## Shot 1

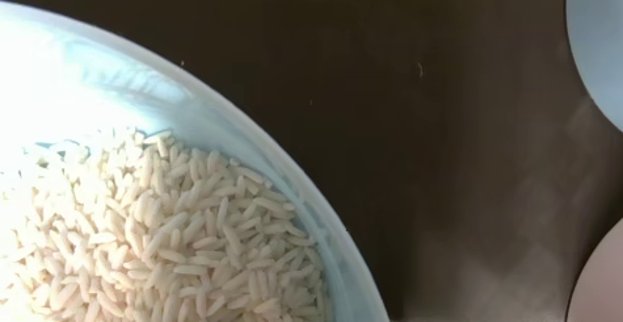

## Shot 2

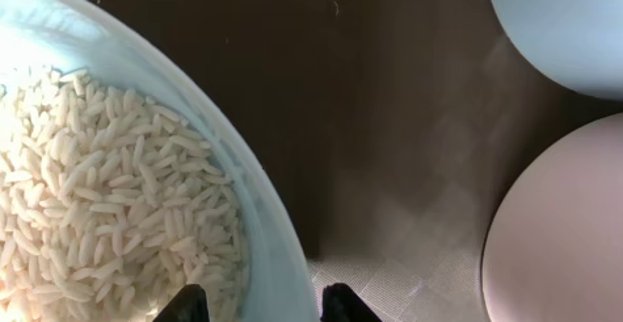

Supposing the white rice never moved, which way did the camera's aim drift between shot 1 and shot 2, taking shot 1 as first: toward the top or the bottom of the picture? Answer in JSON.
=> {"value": "the bottom"}
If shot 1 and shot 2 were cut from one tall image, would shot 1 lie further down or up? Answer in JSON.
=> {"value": "up"}
